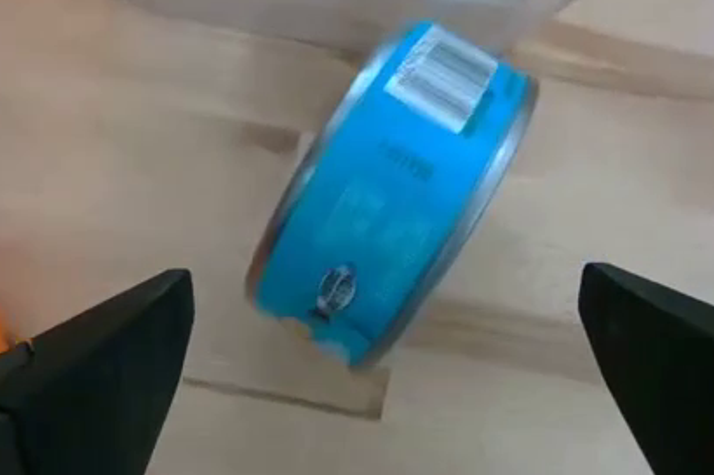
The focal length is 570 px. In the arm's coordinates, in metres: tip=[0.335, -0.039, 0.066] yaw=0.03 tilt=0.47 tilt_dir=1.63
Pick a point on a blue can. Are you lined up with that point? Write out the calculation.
Blue can: pixel (385, 188)
Spot straight below the gripper: (400, 296)
Error right in the picture ≈ -0.003 m
Error up in the picture ≈ 0.020 m
Picture right, in the arm's axes = (cos(yaw), sin(yaw)) = (cos(0.03), sin(0.03)) = (1.000, 0.030)
Picture up, in the arm's axes = (-sin(yaw), cos(yaw)) = (-0.030, 1.000)
Move = error right × picture right + error up × picture up = -0.003 × (1.000, 0.030) + 0.020 × (-0.030, 1.000) = (-0.004, 0.020) m
Goal = tip + move = (0.335, -0.039) + (-0.004, 0.020) = (0.331, -0.019) m
Distance to move = √((-0.004)² + 0.020²) = 0.02040 m
Lined up (within 0.02 m)? 0.02040 ≥ 0.02, so no
